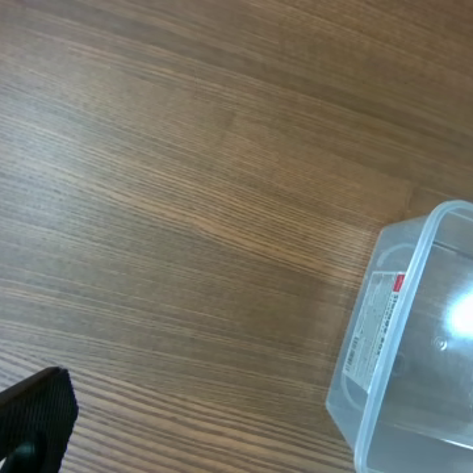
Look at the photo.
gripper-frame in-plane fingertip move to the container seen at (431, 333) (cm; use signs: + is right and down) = [13.2, 16.3]
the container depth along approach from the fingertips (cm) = 22.4
